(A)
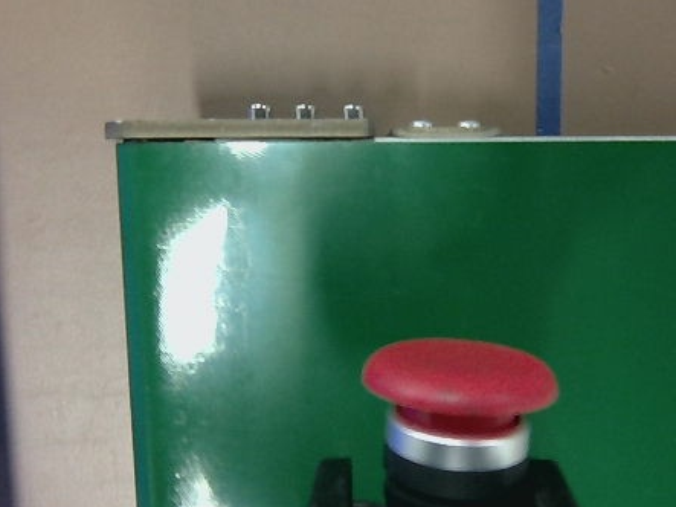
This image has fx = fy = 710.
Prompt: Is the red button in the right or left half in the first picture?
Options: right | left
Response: right

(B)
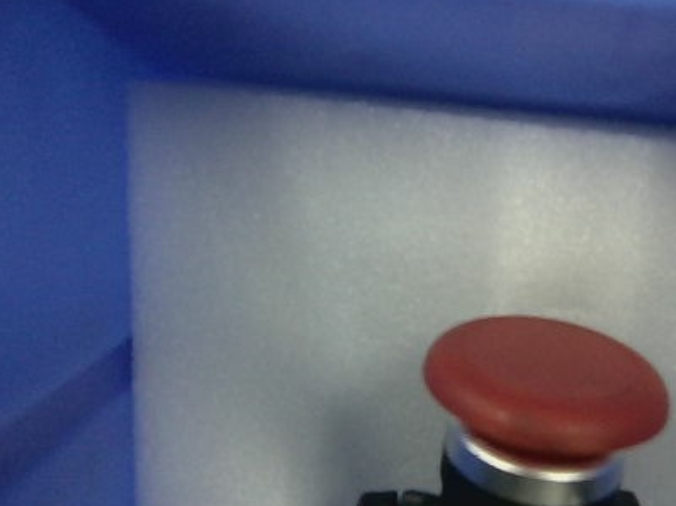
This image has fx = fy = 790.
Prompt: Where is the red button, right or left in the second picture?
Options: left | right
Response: right

